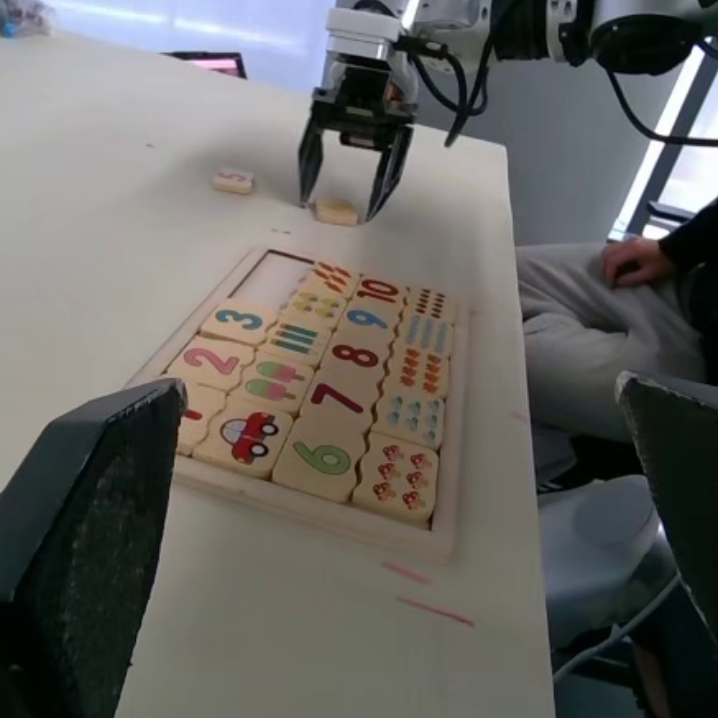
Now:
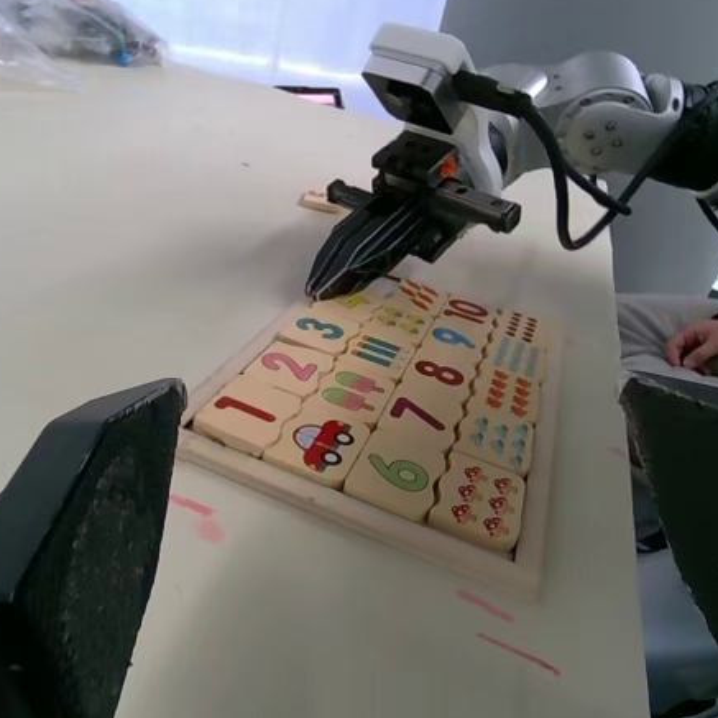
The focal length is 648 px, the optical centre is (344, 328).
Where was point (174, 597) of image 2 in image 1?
hidden
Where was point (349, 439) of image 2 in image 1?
[273, 429]
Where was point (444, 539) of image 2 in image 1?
[366, 517]
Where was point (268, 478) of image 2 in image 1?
[199, 475]
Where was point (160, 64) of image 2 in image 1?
[48, 34]
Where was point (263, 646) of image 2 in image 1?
[208, 635]
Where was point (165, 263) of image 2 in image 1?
[77, 262]
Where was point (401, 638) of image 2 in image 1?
[333, 611]
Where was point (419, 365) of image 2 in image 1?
[336, 349]
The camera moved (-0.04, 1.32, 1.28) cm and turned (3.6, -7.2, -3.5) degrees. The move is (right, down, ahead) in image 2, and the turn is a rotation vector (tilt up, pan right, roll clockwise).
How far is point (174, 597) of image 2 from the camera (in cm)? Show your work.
Match in image 1: hidden, so can't triangulate
Depth by eye ≈ 15.8 cm
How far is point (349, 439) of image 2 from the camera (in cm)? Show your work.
Match in image 1: (273, 429)
Lens distortion: small
With the camera's turn undone = (273, 429) rotated by (-3.6, 7.2, 3.5) degrees = (347, 468)
Shift in y = 468 - 439 = 29 px
Pixels from centre = 468 - 328 = 140 px
Depth = (focal length × move down - pixels from centre × move ahead) / shift = (648 × 1.32 - 140 × 1.28) / 29 = (855.36 - 179.2) / 29 = 676.16 / 29 = 23.3 cm
